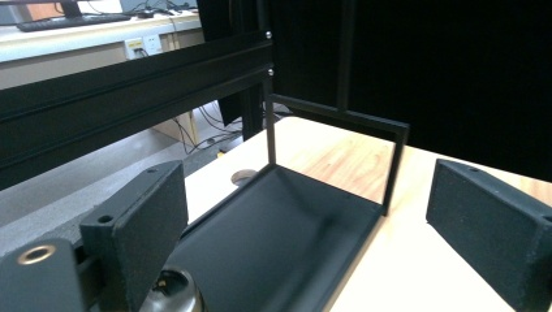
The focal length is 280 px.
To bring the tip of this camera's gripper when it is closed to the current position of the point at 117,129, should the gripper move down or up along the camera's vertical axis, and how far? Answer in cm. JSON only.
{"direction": "up", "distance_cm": 3.2}

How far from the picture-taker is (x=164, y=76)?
0.876 feet

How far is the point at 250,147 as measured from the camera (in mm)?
584

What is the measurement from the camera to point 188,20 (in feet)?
5.171

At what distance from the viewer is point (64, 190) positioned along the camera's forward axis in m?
1.475

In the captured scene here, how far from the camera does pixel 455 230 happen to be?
8.8 centimetres

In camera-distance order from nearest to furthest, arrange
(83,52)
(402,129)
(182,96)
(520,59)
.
(182,96)
(402,129)
(520,59)
(83,52)

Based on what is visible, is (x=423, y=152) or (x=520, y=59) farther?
(x=520, y=59)

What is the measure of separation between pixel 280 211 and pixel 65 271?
357 mm

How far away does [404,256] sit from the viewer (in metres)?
0.338

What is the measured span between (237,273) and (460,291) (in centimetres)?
23.9

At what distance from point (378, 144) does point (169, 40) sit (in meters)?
1.416

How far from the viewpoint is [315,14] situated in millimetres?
969

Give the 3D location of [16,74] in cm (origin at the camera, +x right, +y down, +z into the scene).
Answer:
(-99.1, -31.3, 107.3)

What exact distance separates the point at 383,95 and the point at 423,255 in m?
0.628

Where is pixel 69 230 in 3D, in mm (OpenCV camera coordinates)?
(-898, 323, 1221)

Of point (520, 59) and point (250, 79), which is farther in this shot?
point (520, 59)

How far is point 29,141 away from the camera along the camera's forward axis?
0.675 ft

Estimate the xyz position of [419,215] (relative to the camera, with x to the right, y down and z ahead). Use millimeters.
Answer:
(202, 82, 395)

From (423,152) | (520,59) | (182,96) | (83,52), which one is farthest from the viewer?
(83,52)

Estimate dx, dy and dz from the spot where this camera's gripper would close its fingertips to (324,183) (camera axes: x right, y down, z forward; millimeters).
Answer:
(68, 36, 338)

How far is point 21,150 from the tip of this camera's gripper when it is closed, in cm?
21.5

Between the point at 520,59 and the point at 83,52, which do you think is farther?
the point at 83,52

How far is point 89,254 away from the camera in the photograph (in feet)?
0.201

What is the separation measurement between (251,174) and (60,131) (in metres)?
0.311

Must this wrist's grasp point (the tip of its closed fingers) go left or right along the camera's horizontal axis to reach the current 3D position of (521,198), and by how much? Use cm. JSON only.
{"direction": "right", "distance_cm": 5.2}

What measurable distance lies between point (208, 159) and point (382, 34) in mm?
1254
